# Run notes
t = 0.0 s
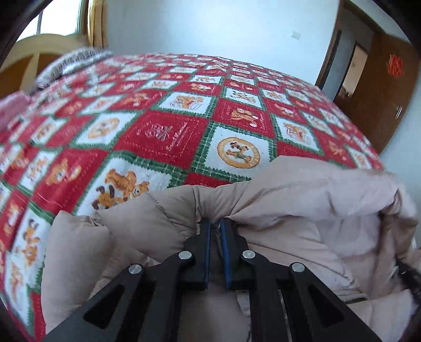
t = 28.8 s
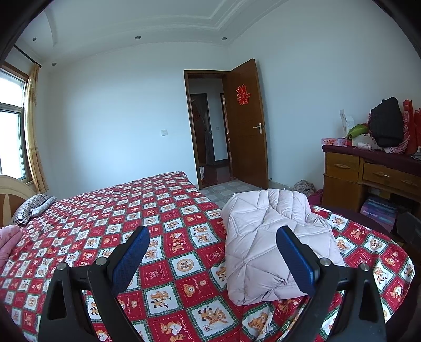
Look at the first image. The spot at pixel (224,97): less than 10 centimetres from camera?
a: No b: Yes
a

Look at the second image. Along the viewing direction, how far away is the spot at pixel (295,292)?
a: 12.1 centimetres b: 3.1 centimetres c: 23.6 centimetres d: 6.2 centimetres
c

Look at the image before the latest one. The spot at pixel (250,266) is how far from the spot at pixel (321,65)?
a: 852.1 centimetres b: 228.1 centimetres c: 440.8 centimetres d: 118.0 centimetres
b

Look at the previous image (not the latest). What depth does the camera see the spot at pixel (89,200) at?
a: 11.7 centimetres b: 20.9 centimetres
a

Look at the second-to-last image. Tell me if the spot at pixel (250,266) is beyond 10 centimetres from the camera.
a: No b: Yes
a

